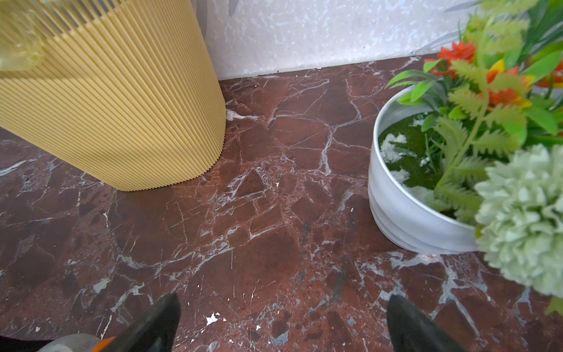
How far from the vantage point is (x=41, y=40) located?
14.6 cm

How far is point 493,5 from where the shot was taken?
0.09 m

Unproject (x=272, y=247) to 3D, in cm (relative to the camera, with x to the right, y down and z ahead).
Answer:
(-1.2, 8.1, 25.1)

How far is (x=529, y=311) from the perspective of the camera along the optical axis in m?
0.19

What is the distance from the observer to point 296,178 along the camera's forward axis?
0.29 meters

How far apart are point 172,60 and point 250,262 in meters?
0.22

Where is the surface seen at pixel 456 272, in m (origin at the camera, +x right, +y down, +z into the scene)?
(0.174, 0.090, 0.210)

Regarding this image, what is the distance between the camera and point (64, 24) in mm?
146

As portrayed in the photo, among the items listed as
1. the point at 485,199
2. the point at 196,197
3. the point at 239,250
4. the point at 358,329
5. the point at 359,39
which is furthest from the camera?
the point at 359,39

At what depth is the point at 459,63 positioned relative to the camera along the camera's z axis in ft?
0.35

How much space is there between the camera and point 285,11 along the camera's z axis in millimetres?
382

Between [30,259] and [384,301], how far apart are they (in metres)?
0.47

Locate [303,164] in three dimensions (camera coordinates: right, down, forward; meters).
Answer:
(0.031, -0.014, 0.304)

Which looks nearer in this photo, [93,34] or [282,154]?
[93,34]

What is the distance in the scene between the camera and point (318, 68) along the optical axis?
0.41 metres

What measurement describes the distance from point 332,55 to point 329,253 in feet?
1.20

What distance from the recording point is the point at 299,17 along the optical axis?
388 millimetres

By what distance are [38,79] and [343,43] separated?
16.87 inches

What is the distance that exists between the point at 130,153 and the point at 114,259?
13.6 centimetres

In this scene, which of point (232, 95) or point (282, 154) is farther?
point (232, 95)

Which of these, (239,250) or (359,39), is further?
(359,39)

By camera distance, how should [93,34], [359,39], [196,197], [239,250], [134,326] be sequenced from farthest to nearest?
[359,39] → [196,197] → [239,250] → [93,34] → [134,326]

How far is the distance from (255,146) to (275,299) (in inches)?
8.07
